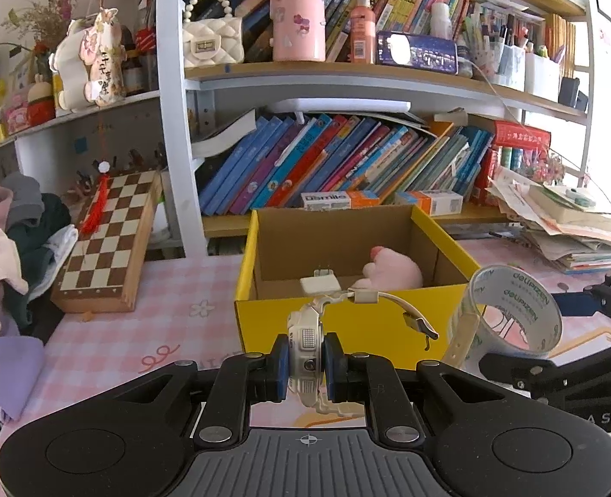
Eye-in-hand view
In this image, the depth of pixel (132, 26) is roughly fifty-one centimetres.
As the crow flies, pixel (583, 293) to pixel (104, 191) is sixty-six centimetres.
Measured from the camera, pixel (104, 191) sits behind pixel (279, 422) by twenty-one centimetres.
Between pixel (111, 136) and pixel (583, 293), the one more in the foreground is pixel (583, 293).
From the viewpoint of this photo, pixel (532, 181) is sixty-one centimetres away.
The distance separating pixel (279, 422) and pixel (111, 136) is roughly eighty centimetres.
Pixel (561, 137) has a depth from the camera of sixty-four centimetres.
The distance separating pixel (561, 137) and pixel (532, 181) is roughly twenty-four centimetres.
